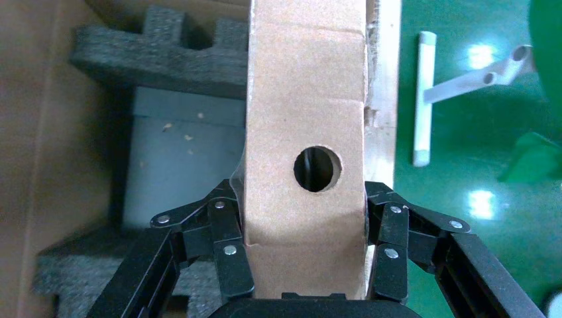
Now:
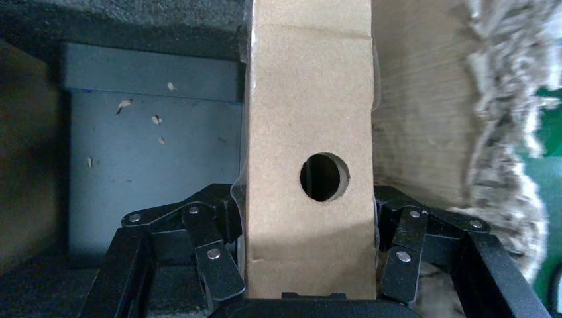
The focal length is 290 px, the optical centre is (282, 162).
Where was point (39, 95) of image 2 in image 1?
[115, 118]
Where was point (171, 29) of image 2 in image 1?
[205, 82]
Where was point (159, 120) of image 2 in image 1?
[190, 138]
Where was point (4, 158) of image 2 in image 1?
[92, 158]
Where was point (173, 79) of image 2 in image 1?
[203, 111]
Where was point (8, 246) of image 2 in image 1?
[89, 216]
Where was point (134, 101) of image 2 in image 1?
[175, 124]
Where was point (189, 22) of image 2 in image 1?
[217, 79]
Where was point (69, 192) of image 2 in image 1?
[125, 184]
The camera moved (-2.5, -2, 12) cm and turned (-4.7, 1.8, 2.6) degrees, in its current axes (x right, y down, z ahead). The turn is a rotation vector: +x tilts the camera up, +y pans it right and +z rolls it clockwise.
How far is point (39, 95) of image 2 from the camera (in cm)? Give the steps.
In image 1: (115, 118)
Lens distortion: small
With the camera's turn undone = (115, 118) rotated by (4.7, -1.8, -2.6) degrees = (98, 100)
Shift in x = 98 - 39 = 59 px
Pixels from centre = 98 - 282 = -184 px
Depth = (focal length * move right - pixels from centre * move ahead) / shift = (290 * (-2.5) - (-184) * 12) / 59 = (-725 - (-2208)) / 59 = 1483 / 59 = 25.1 cm
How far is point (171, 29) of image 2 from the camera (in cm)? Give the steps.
In image 1: (205, 82)
Lens distortion: small
With the camera's turn undone = (205, 82) rotated by (4.7, -1.8, -2.6) degrees = (189, 59)
Shift in y = 59 - 29 = 30 px
Pixels from centre = 59 - 162 = -103 px
Depth = (focal length * move down - pixels from centre * move ahead) / shift = (290 * (-2) - (-103) * 12) / 30 = (-580 - (-1236)) / 30 = 656 / 30 = 21.9 cm
